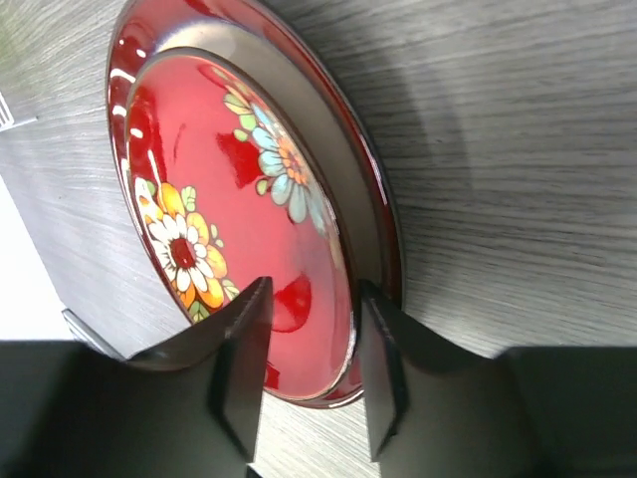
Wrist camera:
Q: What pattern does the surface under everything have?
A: Grey wood grain
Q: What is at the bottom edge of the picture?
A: Black gripper fingers
Q: Which is nearer in depth, the spot at <489, 103> or the point at pixel <229, 199>?
A: The spot at <489, 103>.
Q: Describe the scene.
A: A black two-fingered gripper reaches toward a red plate decorated with flowers, which sits on top of a larger dark red and brownish-grey dish. They rest on a grey wood-grain surface, with a white area at the lower left.
